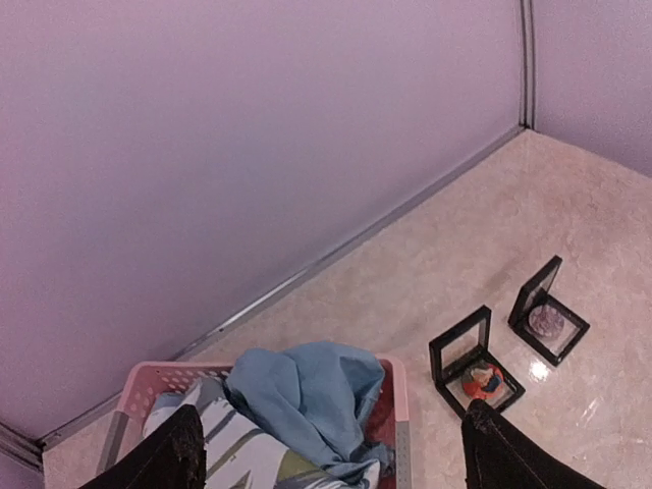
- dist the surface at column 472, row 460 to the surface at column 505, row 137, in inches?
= 29.9
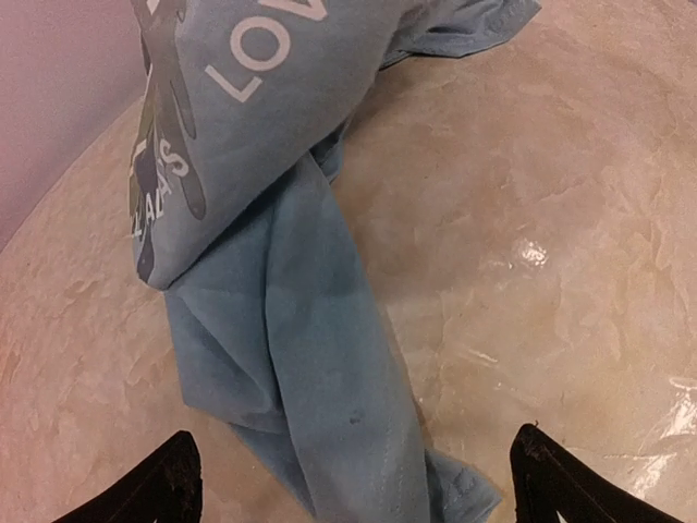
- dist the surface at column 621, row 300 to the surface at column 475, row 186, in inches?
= 3.9
